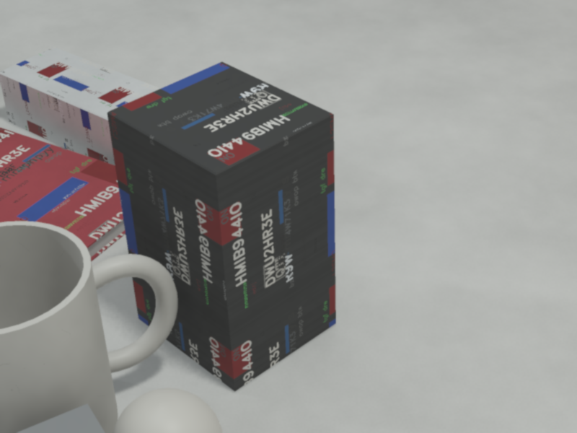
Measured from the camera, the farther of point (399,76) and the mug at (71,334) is point (399,76).
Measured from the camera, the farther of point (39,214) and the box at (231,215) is point (39,214).
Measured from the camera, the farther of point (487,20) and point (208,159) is point (487,20).
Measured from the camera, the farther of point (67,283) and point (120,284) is point (120,284).
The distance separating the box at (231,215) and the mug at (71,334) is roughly 3 in.
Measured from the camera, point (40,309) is 19 in away.
